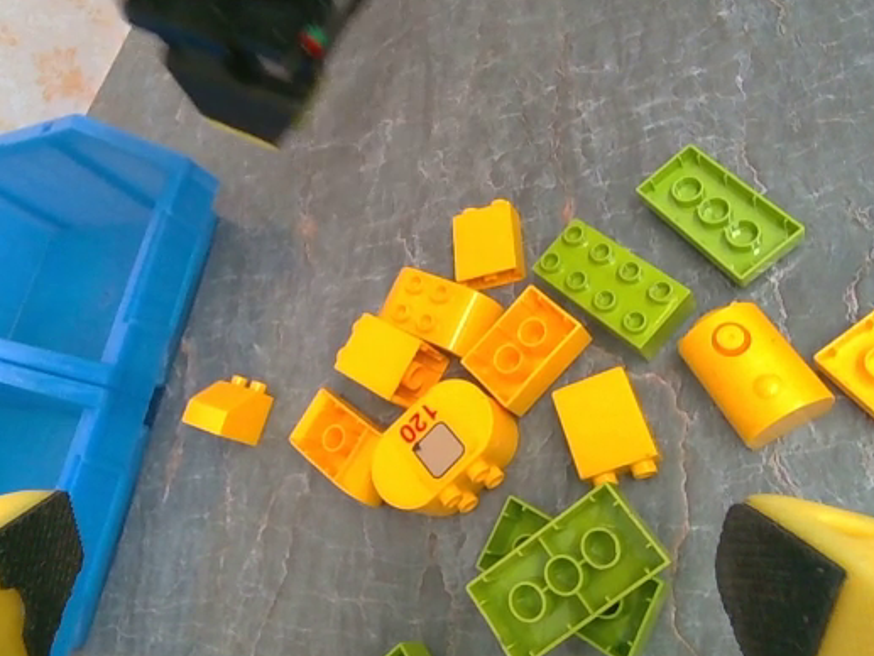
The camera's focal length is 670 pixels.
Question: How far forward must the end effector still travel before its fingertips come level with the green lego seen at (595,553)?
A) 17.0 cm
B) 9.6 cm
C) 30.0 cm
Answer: B

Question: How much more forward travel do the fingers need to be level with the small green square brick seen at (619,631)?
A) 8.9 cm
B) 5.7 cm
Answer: A

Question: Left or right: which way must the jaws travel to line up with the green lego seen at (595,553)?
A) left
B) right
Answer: B

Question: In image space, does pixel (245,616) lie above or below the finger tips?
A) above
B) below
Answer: B

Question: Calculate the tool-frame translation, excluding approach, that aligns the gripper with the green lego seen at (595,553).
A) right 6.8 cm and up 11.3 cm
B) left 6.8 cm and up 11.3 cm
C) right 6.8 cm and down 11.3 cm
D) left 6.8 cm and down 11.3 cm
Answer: C

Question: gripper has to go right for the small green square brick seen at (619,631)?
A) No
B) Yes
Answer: B

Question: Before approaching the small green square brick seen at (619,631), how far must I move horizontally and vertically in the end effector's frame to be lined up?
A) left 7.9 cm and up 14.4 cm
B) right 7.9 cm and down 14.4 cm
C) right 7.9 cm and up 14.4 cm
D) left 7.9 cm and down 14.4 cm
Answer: B

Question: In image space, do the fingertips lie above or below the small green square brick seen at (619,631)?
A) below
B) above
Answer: B

